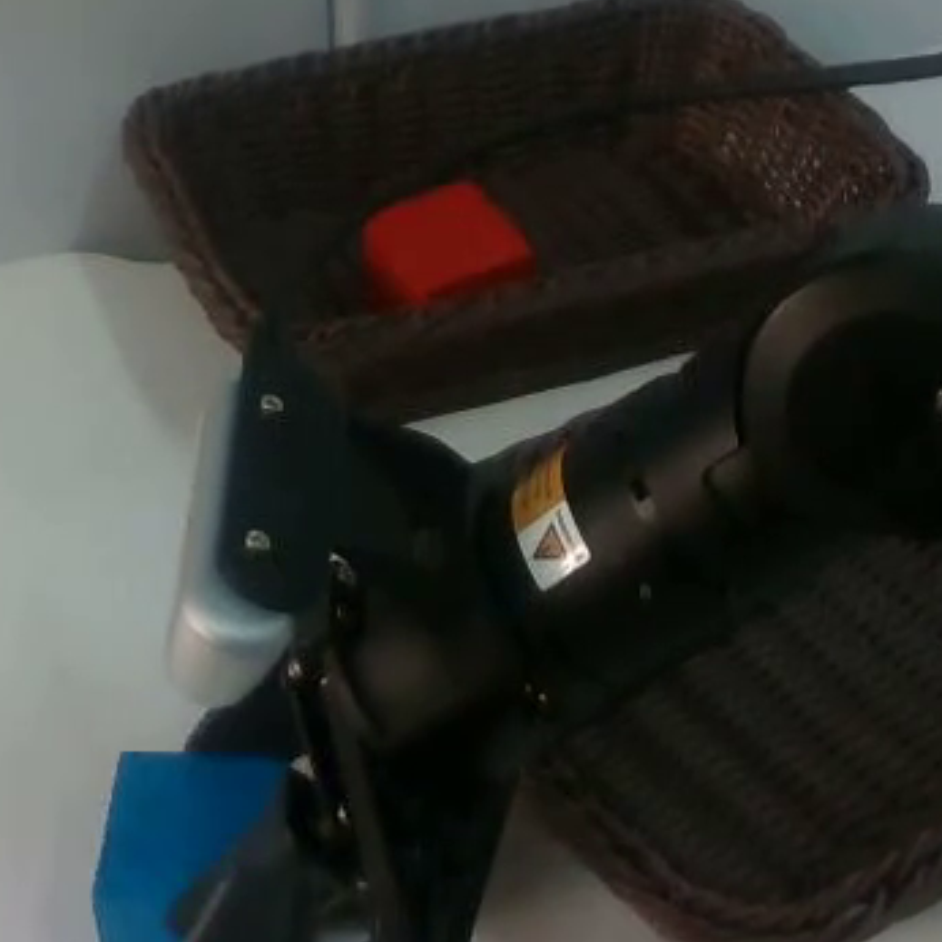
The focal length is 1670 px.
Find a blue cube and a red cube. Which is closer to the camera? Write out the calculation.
Blue cube: at (175, 872), depth ≈ 44.1 cm
Red cube: at (439, 243), depth ≈ 63.2 cm
Compare the depths: 44.1 < 63.2
Closer: blue cube
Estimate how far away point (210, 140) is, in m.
0.704
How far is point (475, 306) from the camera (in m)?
0.599
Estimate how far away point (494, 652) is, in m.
0.378
